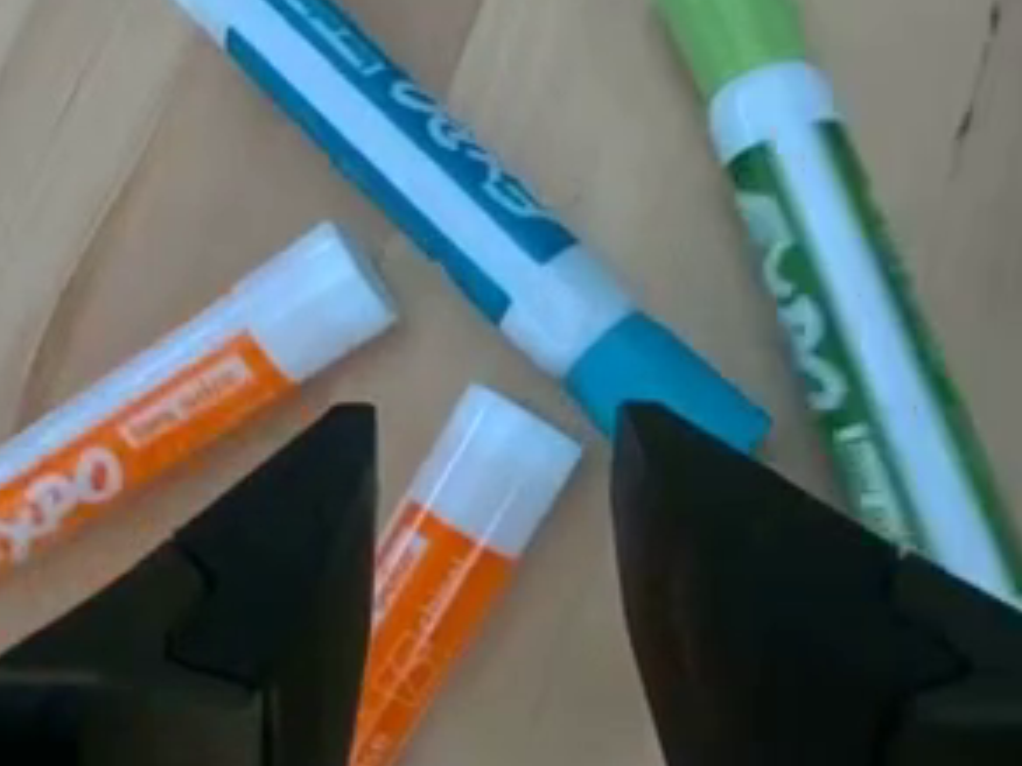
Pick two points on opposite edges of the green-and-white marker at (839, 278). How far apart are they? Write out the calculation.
True size ≈ 1.6 cm
Edges: (779, 304), (895, 255)
Apparent size = √((895 - 779)² + (304 - 255)²) = 126 px
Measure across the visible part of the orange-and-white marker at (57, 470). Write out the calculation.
True size ≈ 1.7 cm
Edges: (29, 428), (90, 518)
Apparent size = √((90 - 29)² + (518 - 428)²) = 109 px
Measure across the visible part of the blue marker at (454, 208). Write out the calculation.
True size ≈ 1.6 cm
Edges: (422, 242), (499, 162)
Apparent size = √((499 - 422)² + (242 - 162)²) = 111 px
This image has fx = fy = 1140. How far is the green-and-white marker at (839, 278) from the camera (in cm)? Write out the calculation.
Distance from the camera = focal length × true size / apparent size = 1140 × 1.6 / 126 = 14.5 cm
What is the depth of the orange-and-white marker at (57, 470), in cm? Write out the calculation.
Distance from the camera = focal length × true size / apparent size = 1140 × 1.7 / 109 = 17.8 cm
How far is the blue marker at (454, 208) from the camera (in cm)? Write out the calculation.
Distance from the camera = focal length × true size / apparent size = 1140 × 1.6 / 111 = 16.4 cm
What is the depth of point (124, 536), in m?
0.180
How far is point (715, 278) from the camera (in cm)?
16.5
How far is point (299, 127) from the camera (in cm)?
17.5
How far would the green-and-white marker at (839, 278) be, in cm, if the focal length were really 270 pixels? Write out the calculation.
Distance from the camera = focal length × true size / apparent size = 270 × 1.6 / 126 = 3.4 cm
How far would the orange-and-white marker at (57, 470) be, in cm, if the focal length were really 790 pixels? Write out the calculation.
Distance from the camera = focal length × true size / apparent size = 790 × 1.7 / 109 = 12.3 cm
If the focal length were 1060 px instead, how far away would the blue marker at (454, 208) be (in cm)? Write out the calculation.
Distance from the camera = focal length × true size / apparent size = 1060 × 1.6 / 111 = 15.3 cm
